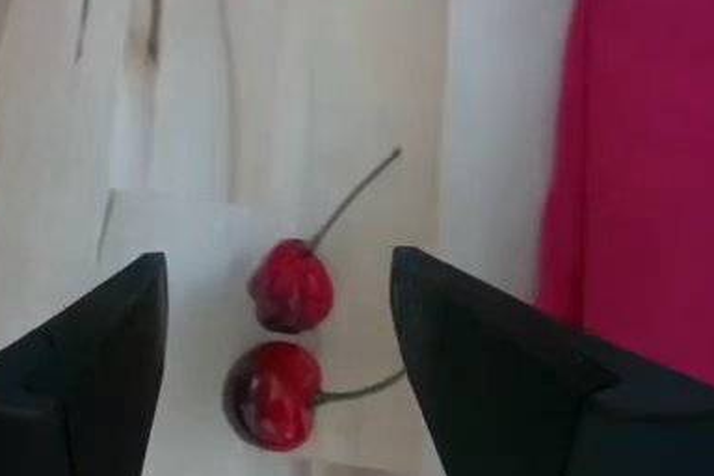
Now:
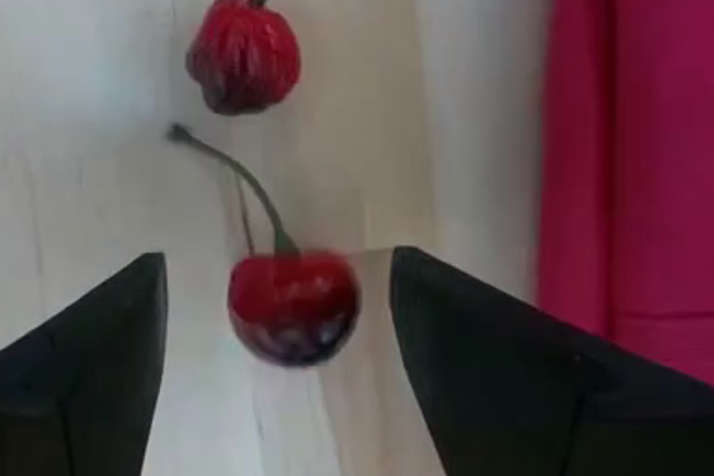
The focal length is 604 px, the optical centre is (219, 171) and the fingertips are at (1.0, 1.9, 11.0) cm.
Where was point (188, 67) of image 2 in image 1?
[248, 287]
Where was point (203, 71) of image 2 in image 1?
[258, 294]
